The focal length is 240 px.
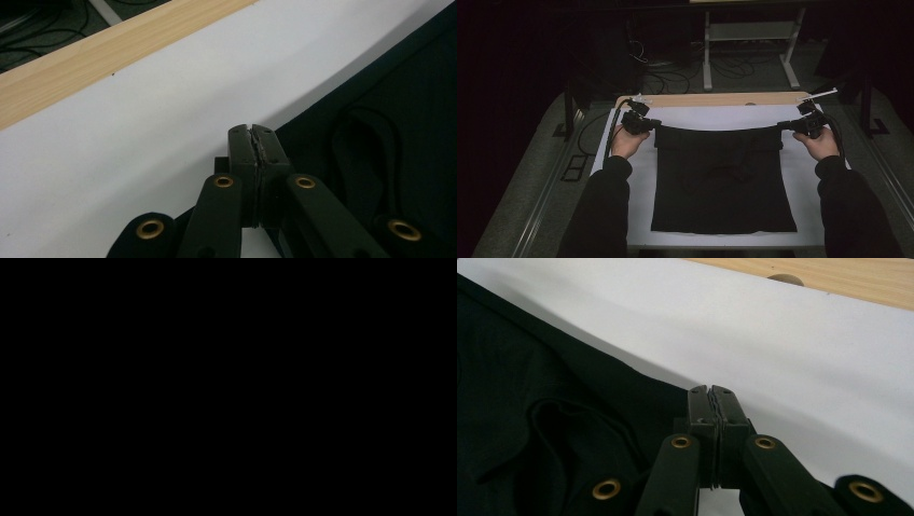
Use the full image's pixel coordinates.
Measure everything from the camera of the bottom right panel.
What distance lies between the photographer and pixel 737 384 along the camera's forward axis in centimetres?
20.5

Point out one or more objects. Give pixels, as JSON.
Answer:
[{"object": "dark fabric", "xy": [521, 382]}]

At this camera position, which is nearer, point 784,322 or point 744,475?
point 744,475

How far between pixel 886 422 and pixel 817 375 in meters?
0.056

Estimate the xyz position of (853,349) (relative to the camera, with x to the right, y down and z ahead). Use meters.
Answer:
(0.142, -0.032, 0.197)

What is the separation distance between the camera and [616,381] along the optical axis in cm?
21.3

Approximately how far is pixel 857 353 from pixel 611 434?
0.216 m

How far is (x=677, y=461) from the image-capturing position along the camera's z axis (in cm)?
6.4

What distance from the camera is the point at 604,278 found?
0.318 metres

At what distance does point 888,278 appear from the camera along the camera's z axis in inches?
9.69

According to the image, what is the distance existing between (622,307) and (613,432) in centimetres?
16.2

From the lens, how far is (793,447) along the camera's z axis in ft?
0.567

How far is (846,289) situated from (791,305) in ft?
0.254

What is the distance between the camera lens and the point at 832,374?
191 millimetres

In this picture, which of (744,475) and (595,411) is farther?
(595,411)

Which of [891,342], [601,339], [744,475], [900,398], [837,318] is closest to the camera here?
[744,475]

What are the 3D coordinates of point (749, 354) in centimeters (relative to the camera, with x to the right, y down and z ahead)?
(5.9, -3.0, 21.6)

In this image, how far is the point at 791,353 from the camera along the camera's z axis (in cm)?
20.7
